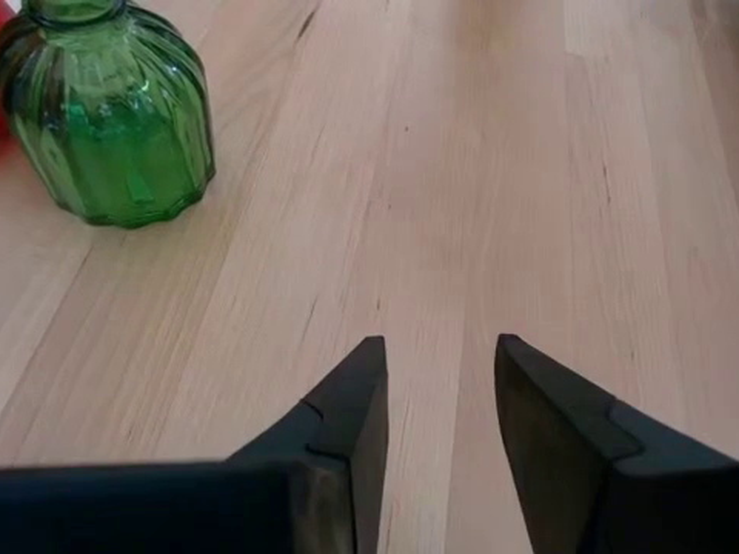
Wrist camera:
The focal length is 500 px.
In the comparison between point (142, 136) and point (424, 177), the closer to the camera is point (142, 136).
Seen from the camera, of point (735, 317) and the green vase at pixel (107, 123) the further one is point (735, 317).
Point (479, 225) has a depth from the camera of 21.6 centimeters.
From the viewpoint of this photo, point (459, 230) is 21.4 centimeters away.
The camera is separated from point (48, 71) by 14.8 centimeters.
